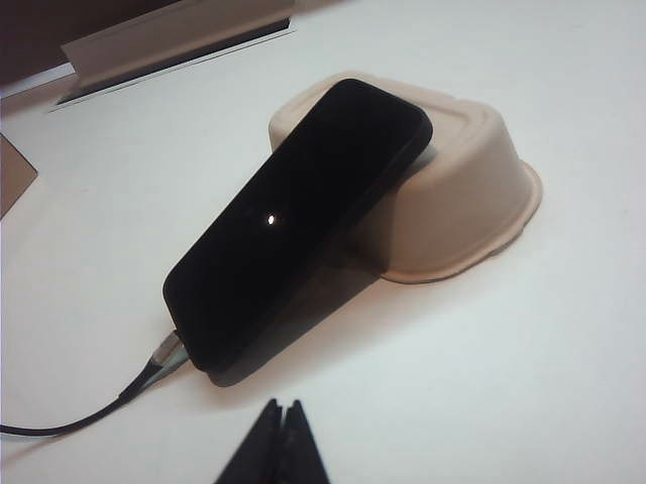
[request] With the beige tray at (x=467, y=197) as the fixed target, is the phone moved down or up in the image?
[reply] up
[request] I need the phone at the beige tray at (x=467, y=197). Do I move it left or right in the picture?
[reply] right
